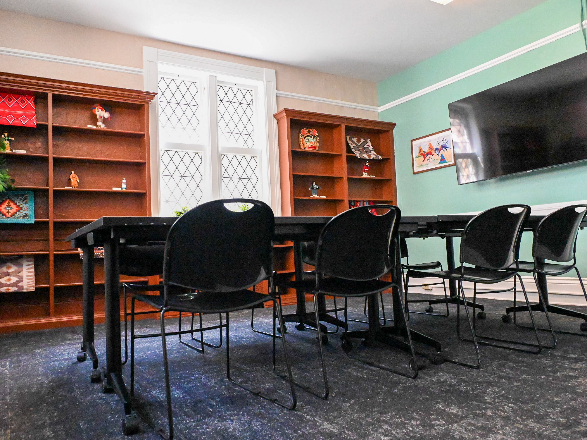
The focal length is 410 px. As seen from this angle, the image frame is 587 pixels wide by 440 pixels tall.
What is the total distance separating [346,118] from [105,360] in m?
4.15

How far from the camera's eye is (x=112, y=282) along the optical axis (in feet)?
5.53

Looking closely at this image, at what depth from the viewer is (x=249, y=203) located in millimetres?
1420

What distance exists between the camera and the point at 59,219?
382 cm

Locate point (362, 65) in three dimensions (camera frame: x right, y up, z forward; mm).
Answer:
(926, 2074, 5477)

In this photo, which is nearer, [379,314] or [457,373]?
[457,373]

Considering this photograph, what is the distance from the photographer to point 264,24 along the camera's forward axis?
4.36 metres

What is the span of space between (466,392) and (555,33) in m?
3.98

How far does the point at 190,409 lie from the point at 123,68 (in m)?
3.94

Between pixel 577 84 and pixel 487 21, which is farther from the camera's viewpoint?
pixel 487 21

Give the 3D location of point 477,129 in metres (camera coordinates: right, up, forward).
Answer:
(2.07, 1.01, 4.59)

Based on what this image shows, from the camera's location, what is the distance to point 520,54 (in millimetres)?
4320

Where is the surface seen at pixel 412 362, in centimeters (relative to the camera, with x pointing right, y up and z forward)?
(55, -66, 188)

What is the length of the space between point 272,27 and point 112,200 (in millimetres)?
2496

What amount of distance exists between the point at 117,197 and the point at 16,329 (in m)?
1.48

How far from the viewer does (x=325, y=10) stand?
13.7 ft

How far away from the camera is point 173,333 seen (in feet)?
6.38

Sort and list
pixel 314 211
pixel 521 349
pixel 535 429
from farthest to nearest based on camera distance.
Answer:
pixel 314 211
pixel 521 349
pixel 535 429

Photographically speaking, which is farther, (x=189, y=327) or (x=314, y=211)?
(x=314, y=211)

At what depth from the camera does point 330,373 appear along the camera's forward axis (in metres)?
1.87

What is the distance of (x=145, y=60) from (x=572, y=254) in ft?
14.3

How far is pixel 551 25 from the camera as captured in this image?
405 centimetres

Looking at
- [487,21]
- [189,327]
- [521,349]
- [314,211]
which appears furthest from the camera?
[314,211]
